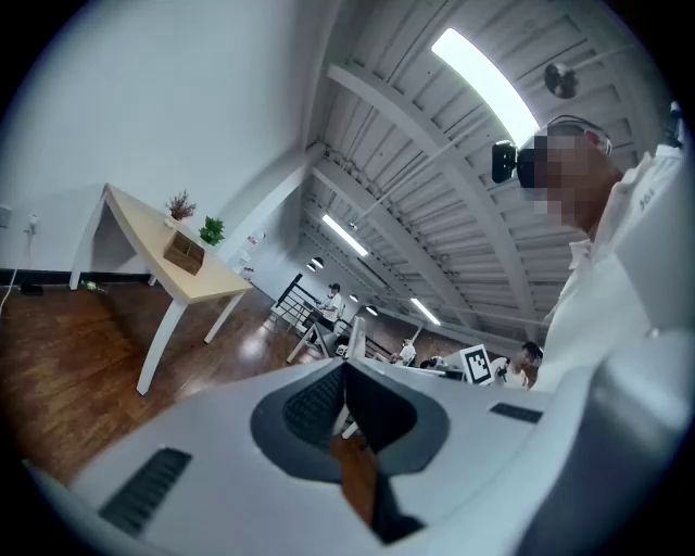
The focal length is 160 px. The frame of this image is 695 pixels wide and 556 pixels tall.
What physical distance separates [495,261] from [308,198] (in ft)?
13.807

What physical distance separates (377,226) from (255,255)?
3.235m

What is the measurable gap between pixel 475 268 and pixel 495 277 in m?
0.383

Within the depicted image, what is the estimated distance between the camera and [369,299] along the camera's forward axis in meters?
5.217

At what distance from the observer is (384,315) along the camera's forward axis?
509.2 centimetres

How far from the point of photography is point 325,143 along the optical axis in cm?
215.2

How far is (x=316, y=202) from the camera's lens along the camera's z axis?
13.301ft

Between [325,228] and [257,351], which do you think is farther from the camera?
[325,228]

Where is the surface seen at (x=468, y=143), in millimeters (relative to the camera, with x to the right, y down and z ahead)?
(1115, -1223, 1038)

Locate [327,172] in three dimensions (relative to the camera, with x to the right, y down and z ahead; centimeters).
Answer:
(-30.6, -170.2, 237.1)

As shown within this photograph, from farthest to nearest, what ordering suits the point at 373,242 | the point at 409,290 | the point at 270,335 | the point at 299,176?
the point at 409,290 > the point at 373,242 > the point at 270,335 > the point at 299,176

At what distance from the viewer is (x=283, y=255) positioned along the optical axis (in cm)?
466.9

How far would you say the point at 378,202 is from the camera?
6.866 ft

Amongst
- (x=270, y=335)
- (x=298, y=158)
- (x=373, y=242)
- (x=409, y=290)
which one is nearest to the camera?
(x=298, y=158)

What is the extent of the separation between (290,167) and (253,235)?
48.99 inches

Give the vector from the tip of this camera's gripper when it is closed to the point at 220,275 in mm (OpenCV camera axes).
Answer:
(-896, -69, 888)

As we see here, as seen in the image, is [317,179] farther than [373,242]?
No

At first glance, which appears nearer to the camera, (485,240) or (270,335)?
(485,240)

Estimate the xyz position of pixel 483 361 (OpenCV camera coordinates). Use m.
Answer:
(0.218, 0.133, 0.199)

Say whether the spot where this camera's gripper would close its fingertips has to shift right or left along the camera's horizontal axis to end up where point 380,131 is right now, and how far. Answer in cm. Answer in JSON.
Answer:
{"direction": "right", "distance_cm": 39.3}

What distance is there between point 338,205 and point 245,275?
8.844 feet

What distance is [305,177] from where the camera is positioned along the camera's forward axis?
2.498 meters

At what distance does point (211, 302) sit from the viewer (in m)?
1.902

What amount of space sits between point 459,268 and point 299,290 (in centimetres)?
381.2

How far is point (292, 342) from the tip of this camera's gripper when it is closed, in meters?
3.152

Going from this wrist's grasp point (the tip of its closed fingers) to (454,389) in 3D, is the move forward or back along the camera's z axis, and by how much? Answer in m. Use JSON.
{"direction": "back", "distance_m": 0.053}

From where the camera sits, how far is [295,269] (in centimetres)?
474.9
